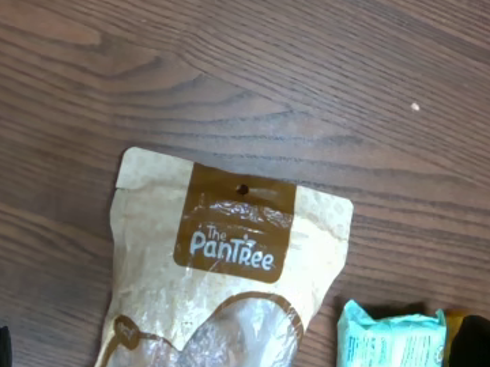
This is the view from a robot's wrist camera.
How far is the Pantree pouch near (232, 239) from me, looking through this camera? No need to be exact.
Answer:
27cm
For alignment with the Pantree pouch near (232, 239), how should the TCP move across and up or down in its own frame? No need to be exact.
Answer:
Right by 1cm; down by 8cm
